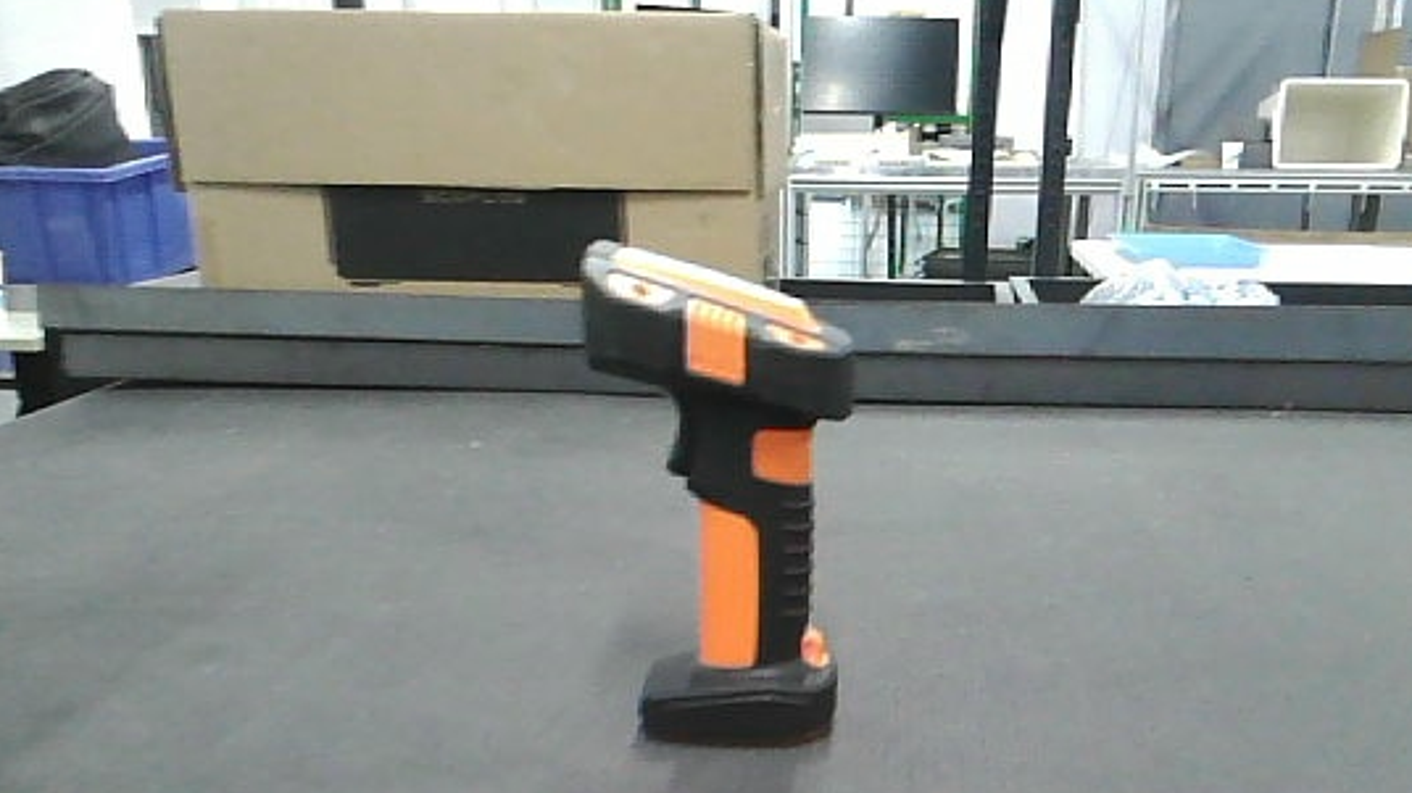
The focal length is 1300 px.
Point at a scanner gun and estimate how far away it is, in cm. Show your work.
Pixel: (733, 504)
Endpoints: (717, 272), (717, 741)
Span in the image = 741 − 272 = 469 px
Real span ≈ 18.1 cm
Depth = focal length × real span ÷ span in the image = 1300 × 18.1 ÷ 469 = 50.2 cm
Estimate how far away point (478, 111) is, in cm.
105.8
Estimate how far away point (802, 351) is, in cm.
46.7
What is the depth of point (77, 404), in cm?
105.4
